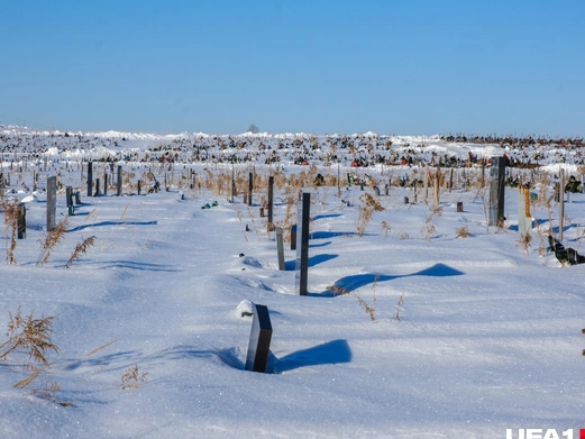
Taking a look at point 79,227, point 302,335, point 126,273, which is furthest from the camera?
point 79,227

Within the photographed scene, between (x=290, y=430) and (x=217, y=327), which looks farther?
(x=217, y=327)

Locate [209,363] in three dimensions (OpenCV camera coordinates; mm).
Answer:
(-457, 789, 4026)

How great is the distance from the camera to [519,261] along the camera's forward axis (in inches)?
327

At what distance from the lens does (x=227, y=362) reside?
4.28m

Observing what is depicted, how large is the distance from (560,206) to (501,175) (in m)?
1.45

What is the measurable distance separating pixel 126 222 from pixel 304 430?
1035 centimetres

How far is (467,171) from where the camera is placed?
31116mm

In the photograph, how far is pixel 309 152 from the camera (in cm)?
4390

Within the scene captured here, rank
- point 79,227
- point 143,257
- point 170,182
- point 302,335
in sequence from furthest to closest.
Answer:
point 170,182 → point 79,227 → point 143,257 → point 302,335

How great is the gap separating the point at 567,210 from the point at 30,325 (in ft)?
43.9

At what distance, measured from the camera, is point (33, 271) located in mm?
6725

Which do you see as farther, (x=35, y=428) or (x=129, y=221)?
(x=129, y=221)

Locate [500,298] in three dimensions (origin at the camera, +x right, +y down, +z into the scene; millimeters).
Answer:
(1737, 657, 6173)

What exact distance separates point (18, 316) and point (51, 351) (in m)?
0.29

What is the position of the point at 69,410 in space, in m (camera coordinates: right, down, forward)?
(-0.98, 0.84, 3.21)

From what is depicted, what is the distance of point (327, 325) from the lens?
5247 mm

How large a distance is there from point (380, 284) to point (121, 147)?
48.5 metres

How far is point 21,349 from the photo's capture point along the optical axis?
4153 millimetres

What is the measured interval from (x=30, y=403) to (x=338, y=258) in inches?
223

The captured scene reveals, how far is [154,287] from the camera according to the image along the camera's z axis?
668 centimetres

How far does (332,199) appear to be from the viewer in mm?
19505
